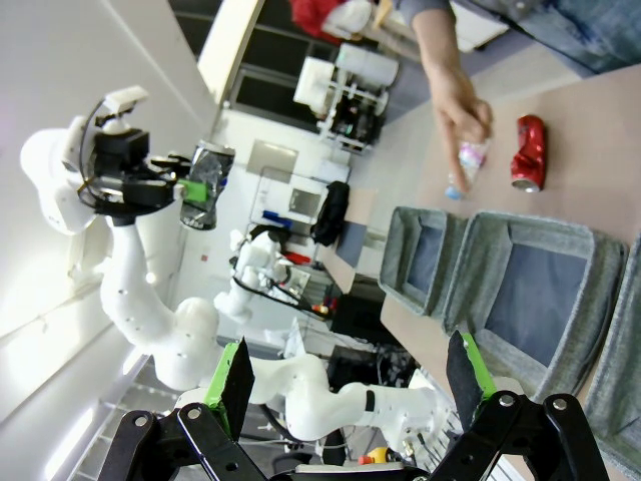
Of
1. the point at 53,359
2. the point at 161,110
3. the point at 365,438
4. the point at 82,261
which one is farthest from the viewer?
the point at 161,110

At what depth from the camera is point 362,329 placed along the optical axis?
81.07 inches

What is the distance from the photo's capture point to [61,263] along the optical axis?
6.705ft

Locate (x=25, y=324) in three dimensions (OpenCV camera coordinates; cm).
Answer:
(-176.2, 45.0, 167.9)

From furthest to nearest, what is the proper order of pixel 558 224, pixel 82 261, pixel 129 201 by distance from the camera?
pixel 82 261, pixel 129 201, pixel 558 224

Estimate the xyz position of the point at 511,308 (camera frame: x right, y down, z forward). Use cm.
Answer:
(31.1, 9.5, 53.4)

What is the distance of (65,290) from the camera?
213.6cm

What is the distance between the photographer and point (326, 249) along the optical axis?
2.525 m

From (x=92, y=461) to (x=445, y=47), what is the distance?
10.975 ft

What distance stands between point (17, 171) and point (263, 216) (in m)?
3.340

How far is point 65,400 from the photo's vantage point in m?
2.189

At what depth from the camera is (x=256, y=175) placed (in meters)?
4.737

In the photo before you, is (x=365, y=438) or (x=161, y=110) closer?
(x=365, y=438)

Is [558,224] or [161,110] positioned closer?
[558,224]

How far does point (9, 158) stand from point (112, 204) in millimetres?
1668

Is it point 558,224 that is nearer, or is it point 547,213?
point 558,224

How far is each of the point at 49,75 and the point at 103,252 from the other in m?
1.545

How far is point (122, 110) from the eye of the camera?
0.403 m

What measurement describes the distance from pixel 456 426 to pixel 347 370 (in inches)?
86.65

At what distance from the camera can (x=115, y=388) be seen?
3101 mm

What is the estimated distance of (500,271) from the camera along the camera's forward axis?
58.1 cm

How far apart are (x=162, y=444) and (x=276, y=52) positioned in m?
5.089

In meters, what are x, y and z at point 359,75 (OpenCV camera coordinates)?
(0.480, -2.062, 4.039)
